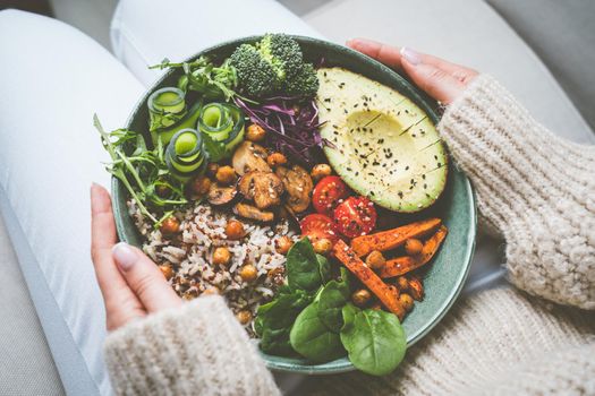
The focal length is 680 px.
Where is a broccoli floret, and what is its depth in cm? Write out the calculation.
Location: (273, 68)
Edges: (230, 58), (316, 78)
Size in the image = sqrt((316 - 230)^2 + (78 - 58)^2) = 88 px
Actual size: about 5.3 cm
Depth = focal length * actual size / size in the image = 680 * 5.3 / 88 = 41.0 cm
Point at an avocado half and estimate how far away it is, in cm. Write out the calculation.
Location: (380, 141)
Edges: (317, 70), (433, 201)
Size in the image = sqrt((433 - 317)^2 + (201 - 70)^2) = 175 px
Actual size: about 10.6 cm
Depth = focal length * actual size / size in the image = 680 * 10.6 / 175 = 41.2 cm
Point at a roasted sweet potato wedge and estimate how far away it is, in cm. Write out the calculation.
Location: (393, 237)
Edges: (351, 248), (441, 222)
Size in the image = sqrt((441 - 351)^2 + (248 - 222)^2) = 94 px
Actual size: about 5.6 cm
Depth = focal length * actual size / size in the image = 680 * 5.6 / 94 = 40.5 cm
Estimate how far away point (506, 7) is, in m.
0.556
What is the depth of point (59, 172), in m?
0.449
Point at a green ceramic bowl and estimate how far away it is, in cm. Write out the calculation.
Location: (445, 206)
Edges: (167, 74), (462, 277)
Size in the image = sqrt((462 - 167)^2 + (277 - 74)^2) = 358 px
Actual size: about 21.0 cm
Depth = focal length * actual size / size in the image = 680 * 21.0 / 358 = 39.9 cm
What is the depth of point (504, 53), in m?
0.537
